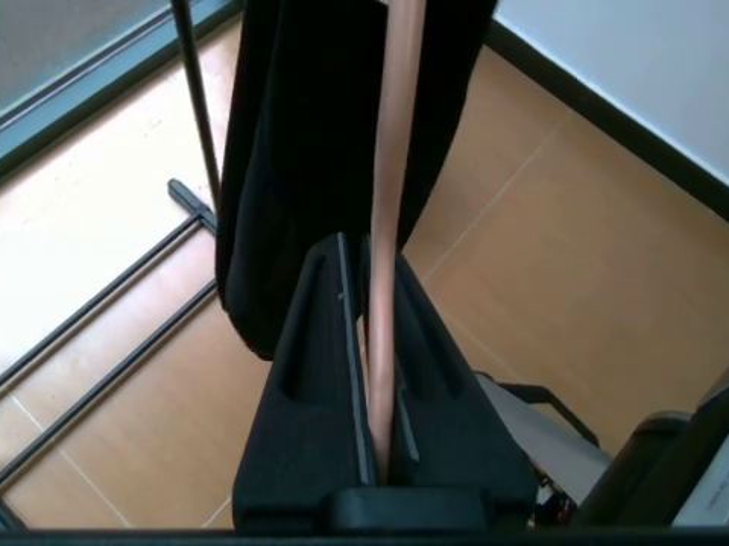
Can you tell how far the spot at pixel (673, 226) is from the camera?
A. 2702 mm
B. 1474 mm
B.
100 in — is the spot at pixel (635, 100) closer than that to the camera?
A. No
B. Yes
B.
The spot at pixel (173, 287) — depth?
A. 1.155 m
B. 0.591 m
A.
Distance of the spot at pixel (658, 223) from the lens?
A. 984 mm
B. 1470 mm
B.
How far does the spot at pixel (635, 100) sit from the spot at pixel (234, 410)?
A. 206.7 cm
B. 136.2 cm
B.
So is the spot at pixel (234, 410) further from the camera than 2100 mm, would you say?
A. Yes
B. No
B.
